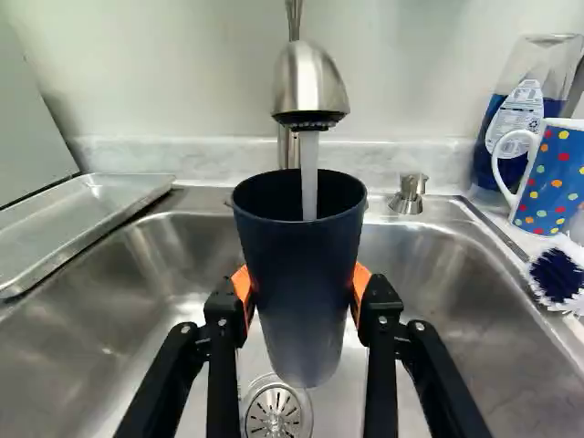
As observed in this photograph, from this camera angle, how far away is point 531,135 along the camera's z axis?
0.276 metres

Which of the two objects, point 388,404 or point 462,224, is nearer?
point 388,404

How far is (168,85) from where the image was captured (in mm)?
414

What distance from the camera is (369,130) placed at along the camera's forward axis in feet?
1.367

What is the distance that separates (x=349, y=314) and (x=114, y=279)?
0.403m

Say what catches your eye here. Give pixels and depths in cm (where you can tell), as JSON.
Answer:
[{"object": "metal tray", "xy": [77, 214], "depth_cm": 37.8}, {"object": "dark blue cup", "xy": [301, 273]}, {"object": "spotted blue mug", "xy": [547, 178], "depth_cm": 26.8}, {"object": "sink", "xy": [438, 273], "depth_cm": 32.9}, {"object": "soap pump", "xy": [409, 195], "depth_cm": 35.7}, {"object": "faucet", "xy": [310, 82]}]

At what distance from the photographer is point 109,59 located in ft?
1.309

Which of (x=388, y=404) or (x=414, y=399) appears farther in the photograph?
(x=414, y=399)

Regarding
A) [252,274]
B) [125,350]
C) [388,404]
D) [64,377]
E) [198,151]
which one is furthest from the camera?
[198,151]

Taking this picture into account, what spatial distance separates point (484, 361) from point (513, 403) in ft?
0.163

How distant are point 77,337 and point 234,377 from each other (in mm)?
326

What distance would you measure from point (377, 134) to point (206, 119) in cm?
34.1

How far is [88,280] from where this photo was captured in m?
0.295

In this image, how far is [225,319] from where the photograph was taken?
0.122 meters

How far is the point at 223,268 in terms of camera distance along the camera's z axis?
1.390ft

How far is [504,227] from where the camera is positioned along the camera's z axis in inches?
12.54

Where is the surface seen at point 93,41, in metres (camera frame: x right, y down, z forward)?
(-0.382, -0.347, 0.384)

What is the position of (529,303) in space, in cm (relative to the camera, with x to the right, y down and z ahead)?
(23.1, 7.5, 21.2)
